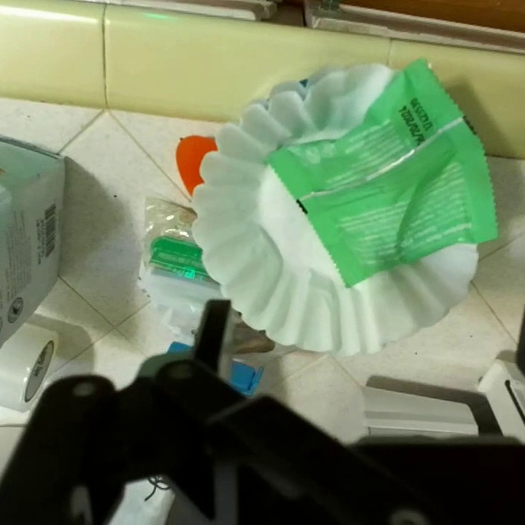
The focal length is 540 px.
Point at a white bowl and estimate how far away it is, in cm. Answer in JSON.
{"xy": [267, 259], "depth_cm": 29.2}
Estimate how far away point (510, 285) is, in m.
0.35
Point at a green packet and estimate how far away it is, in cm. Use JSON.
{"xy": [390, 187], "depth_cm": 25.2}
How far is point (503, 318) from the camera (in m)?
0.36
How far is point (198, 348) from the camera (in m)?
0.13
